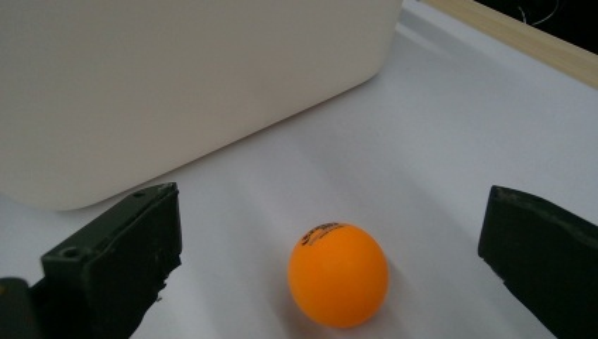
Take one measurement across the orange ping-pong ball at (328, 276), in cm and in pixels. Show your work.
Physical span ~ 3.8 cm
Edge pixels: (288, 276), (388, 276)
Apparent span = 388 - 288 = 100 px
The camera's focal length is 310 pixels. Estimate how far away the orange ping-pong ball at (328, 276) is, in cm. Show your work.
Depth = focal length * physical span / apparent span = 310 * 3.8 / 100 = 11.8 cm
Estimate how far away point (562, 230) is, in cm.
6.7
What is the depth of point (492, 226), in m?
0.08
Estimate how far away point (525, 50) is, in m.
0.29
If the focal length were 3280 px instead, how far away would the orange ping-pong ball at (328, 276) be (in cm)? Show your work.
Depth = focal length * physical span / apparent span = 3280 * 3.8 / 100 = 124.6 cm
